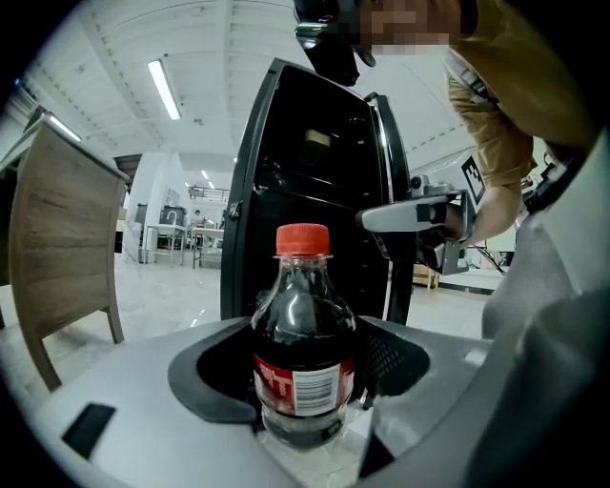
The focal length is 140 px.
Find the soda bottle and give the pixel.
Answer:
(303, 353)

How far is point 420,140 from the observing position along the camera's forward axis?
7.191ft

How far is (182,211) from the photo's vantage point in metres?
3.129

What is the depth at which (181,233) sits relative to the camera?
2.849 metres

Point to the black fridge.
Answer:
(314, 190)

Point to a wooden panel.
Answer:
(57, 238)
